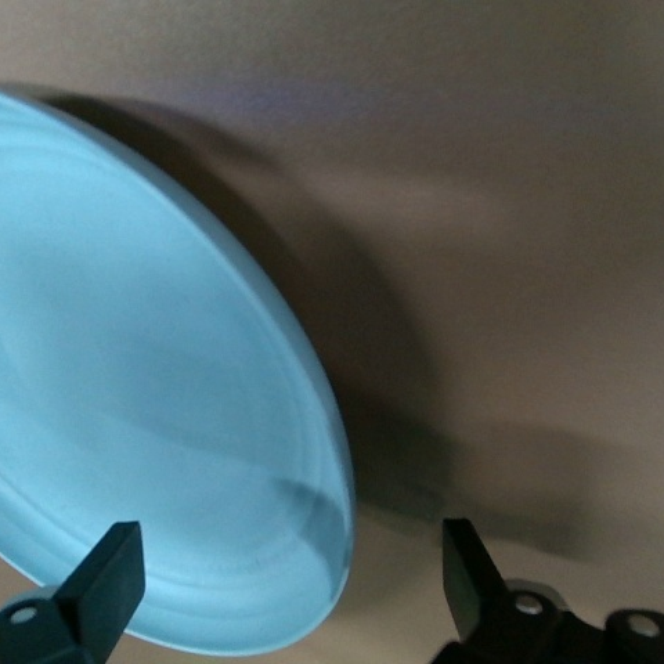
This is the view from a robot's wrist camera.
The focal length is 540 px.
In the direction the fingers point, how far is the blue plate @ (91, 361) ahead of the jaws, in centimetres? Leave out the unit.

2.6

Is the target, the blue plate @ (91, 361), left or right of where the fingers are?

left

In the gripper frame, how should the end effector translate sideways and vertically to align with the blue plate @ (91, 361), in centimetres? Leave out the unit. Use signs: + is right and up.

(-7.1, 4.8)

